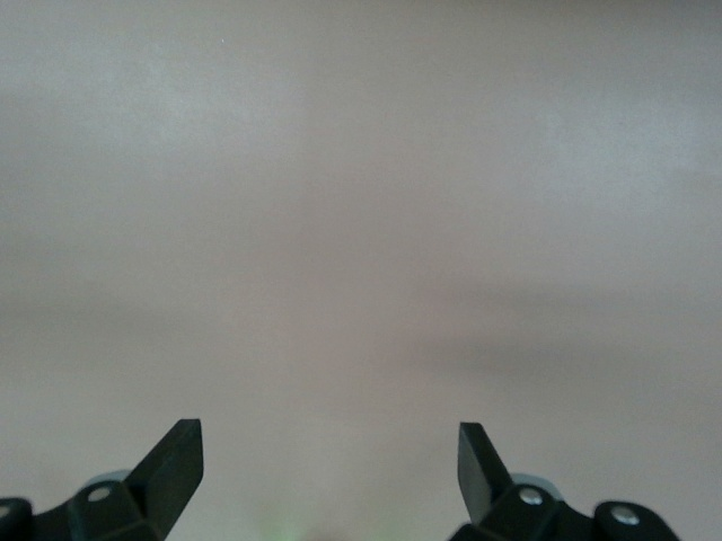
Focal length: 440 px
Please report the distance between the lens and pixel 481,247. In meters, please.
0.569 m

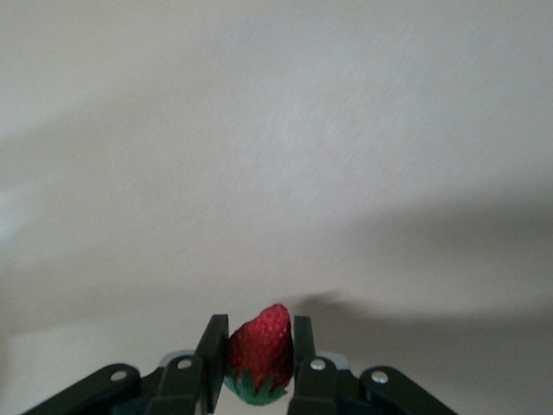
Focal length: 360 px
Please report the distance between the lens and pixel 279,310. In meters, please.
0.149 m

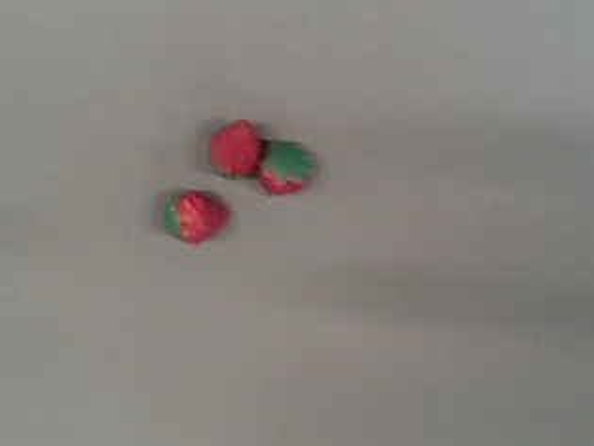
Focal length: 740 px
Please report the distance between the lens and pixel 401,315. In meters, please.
0.487 m

